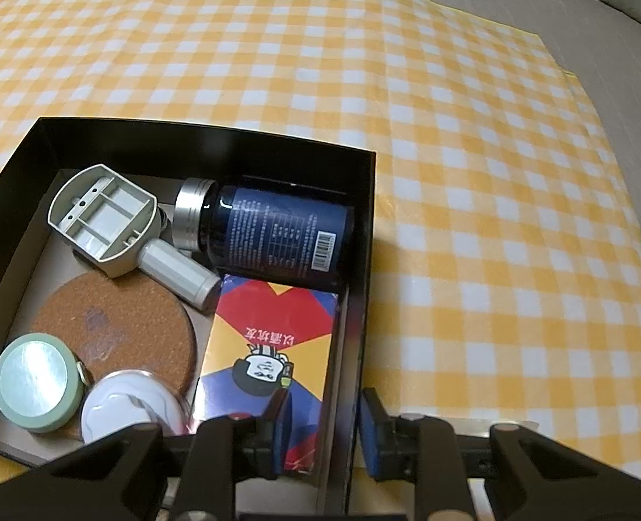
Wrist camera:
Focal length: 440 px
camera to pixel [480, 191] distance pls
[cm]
28.7 centimetres.
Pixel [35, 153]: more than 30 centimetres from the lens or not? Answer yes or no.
No.
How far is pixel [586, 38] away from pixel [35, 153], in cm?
70.5 centimetres.
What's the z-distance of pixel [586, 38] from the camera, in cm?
51.3 centimetres.
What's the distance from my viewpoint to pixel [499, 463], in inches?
3.2 inches.
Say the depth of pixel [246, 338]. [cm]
18.6 centimetres.
